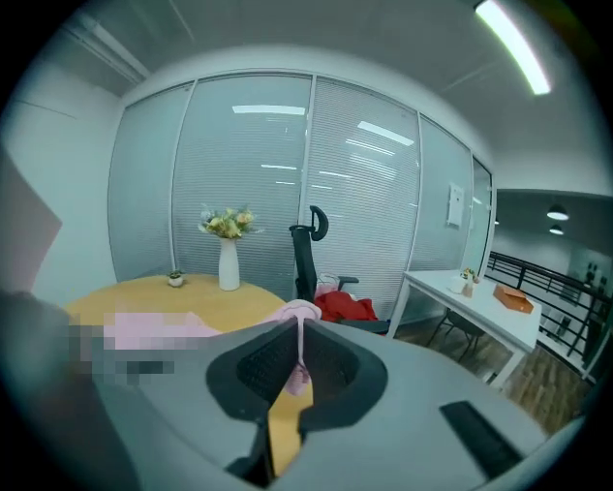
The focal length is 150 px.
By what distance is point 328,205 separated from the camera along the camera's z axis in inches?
41.88

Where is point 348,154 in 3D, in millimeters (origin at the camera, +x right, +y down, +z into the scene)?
(323, -703, 1004)

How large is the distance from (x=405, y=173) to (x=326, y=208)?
81.0cm

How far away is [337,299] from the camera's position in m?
0.77

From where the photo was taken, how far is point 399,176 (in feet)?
3.55

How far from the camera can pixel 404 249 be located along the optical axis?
3.966ft

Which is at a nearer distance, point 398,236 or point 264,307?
point 264,307

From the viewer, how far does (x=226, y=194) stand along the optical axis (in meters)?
0.96

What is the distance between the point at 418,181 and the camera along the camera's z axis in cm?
111.0

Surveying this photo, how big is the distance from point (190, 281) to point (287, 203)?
0.78 meters

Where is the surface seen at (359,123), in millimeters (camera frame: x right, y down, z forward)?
(440, -1002, 961)

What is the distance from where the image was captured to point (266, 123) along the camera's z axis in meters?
0.89

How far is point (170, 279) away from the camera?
0.50m

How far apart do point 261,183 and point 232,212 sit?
22.47 inches

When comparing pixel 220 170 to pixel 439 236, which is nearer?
pixel 220 170

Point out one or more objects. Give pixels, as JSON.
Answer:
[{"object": "white desk", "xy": [463, 297]}, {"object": "sleeve cuff", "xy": [299, 310]}]

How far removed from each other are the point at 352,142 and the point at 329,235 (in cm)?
76.5

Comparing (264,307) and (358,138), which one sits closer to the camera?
(264,307)
